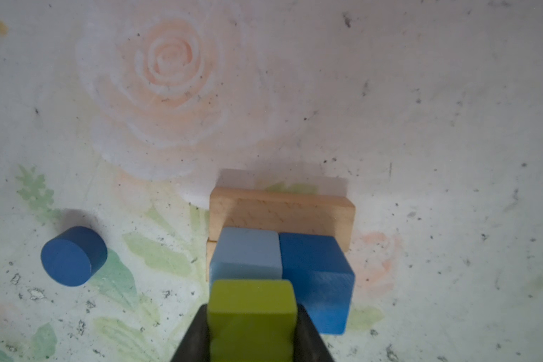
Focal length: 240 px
What lateral offset do the fingertips have to make up to be aligned with the green cube at pixel (251, 310) in cm? right by 0.1
What forward distance along the gripper's pointing direction separates the fingertips from the light blue cube at pixel (246, 251) in cm? 2.0
to point at the dark blue cube at pixel (317, 273) how must the gripper move in left right and up down
Use cm. right by 2.8 and up by 1.2
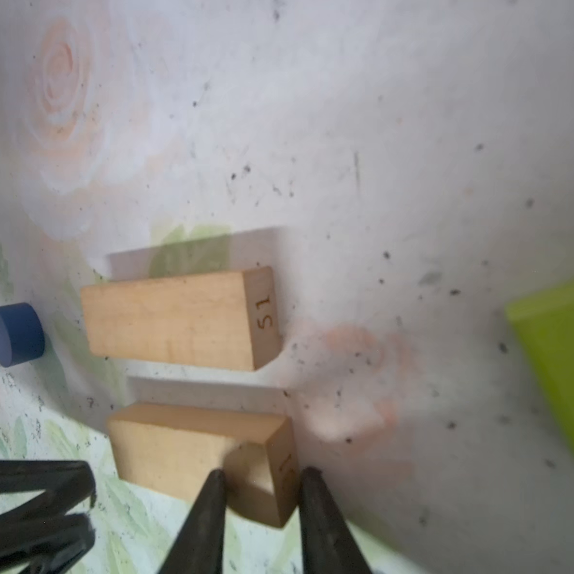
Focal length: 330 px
What lateral offset do the fingertips have to make up to be aligned with the tan oblong wooden bar at pixel (169, 321) in cm? left by 2.6
What forward distance along the gripper's pointing direction separates the fingertips from the dark blue wooden cylinder at pixel (14, 335) in cm? 7.7
to point at the dark blue wooden cylinder at pixel (14, 335) how must the gripper move in left right and up down
Use cm. left by 12.1 and up by 0.1
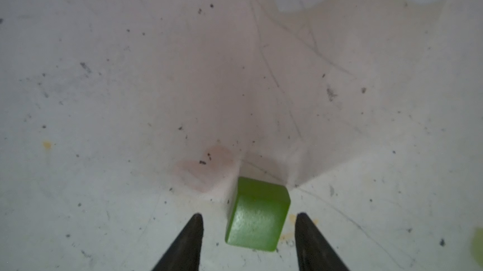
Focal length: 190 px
What lateral offset do the fingertips have to make up to be aligned with the dark green cube at pixel (257, 218) in cm? right by 0.6
